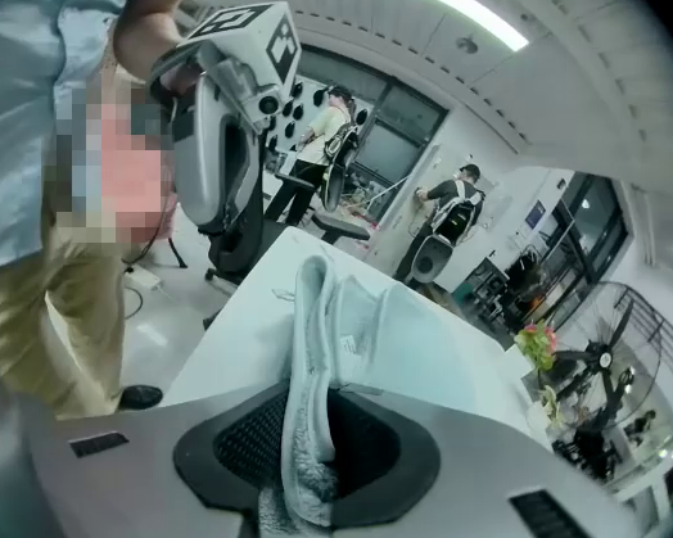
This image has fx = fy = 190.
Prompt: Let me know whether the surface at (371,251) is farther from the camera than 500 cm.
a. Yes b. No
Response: b.

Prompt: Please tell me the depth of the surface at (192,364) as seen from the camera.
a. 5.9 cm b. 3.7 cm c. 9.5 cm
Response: c.

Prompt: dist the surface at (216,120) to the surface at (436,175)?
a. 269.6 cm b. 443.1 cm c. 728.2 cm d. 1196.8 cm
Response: a.

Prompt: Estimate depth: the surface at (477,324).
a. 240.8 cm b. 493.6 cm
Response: a.

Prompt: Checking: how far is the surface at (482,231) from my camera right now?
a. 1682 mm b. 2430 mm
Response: b.

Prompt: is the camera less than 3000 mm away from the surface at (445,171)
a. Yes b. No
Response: a.

